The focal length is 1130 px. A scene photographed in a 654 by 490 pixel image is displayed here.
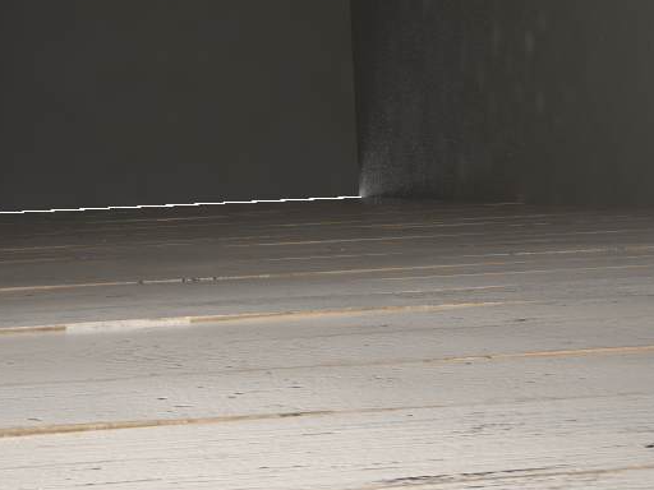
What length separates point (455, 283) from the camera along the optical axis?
4.60ft

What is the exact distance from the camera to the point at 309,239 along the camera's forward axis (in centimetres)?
253

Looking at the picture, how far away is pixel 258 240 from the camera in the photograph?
2561 mm

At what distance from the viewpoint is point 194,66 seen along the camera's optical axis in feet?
24.2

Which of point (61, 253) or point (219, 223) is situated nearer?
point (61, 253)

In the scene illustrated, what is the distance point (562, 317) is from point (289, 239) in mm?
1526

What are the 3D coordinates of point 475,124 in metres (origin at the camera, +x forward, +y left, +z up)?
(5.19, -0.68, 0.55)

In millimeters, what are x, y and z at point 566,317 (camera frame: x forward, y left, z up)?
(1067, -217, -64)

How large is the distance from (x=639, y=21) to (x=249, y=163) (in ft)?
13.7

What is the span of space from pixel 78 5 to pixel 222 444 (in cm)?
700

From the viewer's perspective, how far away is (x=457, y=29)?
5.34 meters

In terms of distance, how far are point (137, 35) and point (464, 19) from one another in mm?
2815

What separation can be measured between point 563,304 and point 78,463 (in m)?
0.69

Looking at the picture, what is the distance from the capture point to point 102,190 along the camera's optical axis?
7.31 metres

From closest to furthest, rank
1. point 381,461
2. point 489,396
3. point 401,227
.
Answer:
point 381,461
point 489,396
point 401,227

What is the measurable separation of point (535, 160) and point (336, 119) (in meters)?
3.20

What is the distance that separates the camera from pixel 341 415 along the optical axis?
0.67 meters

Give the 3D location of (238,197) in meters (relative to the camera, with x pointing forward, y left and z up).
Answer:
(7.48, 0.59, 0.32)

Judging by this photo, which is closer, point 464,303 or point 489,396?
point 489,396

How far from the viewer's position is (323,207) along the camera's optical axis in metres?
5.24

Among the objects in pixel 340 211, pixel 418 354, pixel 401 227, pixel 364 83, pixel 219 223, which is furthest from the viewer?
pixel 364 83

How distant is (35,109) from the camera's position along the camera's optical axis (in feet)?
23.6

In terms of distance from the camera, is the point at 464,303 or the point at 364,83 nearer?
the point at 464,303
